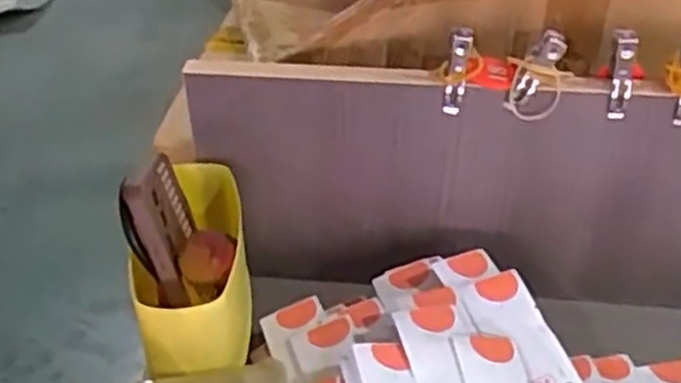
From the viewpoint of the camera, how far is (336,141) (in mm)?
583

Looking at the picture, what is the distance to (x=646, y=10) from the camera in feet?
2.14

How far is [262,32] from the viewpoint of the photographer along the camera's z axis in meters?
0.82

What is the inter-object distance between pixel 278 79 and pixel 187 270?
14.9 cm

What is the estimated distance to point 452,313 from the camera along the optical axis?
21.03 inches

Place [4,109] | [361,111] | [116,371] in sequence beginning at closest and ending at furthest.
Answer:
[361,111] < [116,371] < [4,109]

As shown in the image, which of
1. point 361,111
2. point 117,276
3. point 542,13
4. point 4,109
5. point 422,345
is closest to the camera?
point 422,345

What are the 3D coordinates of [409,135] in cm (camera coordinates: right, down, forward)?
(5.1, -4.1, 57.3)

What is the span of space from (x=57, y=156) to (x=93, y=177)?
17.4 cm

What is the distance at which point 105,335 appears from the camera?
1.44 meters

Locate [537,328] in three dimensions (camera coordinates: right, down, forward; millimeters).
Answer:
(135, 93, 536)

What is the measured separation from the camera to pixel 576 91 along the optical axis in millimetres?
535

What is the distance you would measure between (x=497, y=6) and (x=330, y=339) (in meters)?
0.29

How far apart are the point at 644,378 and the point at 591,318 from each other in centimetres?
8.0

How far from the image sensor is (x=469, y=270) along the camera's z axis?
1.901 feet

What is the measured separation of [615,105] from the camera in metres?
0.54

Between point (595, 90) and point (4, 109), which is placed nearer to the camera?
point (595, 90)

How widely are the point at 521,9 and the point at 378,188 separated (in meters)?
0.19

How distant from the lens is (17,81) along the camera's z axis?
2.41m

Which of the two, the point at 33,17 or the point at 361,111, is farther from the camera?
the point at 33,17

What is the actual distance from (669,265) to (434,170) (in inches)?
8.01

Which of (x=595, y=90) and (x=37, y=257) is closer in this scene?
(x=595, y=90)

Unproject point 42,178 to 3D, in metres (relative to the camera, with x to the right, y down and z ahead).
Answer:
(-0.763, -0.034, 2.006)
